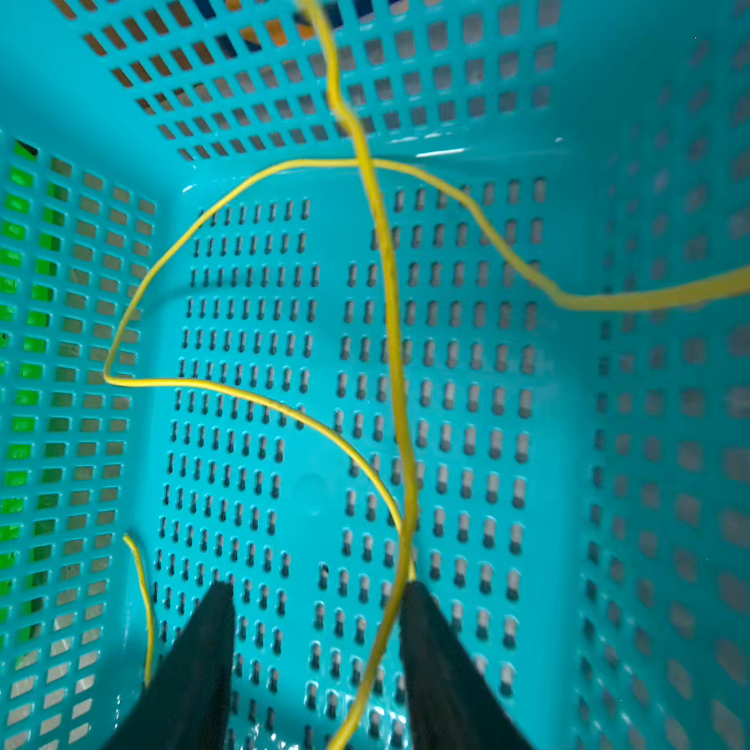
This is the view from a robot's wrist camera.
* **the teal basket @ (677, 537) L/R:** Right
